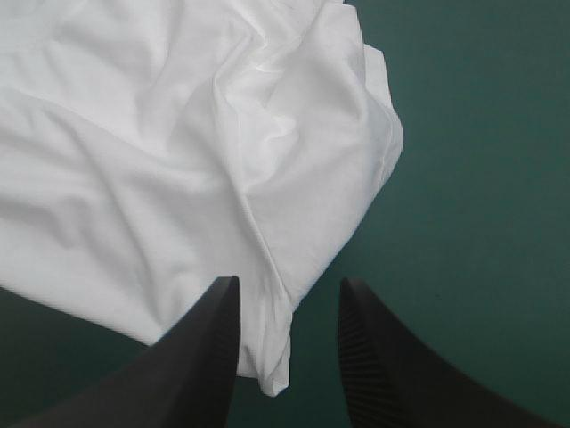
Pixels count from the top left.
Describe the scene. A crumpled piece of white fabric lies on a plain dark green surface, filling much of the upper left. Two black gripper fingers reach in from the bottom edge, on either side of the fabric's lower tip. The right side of the surface is empty.
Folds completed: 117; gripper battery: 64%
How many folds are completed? 117 folds
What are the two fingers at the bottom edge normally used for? Gripping and picking up objects
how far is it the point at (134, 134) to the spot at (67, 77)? 0.065 meters
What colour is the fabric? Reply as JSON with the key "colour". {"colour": "white"}
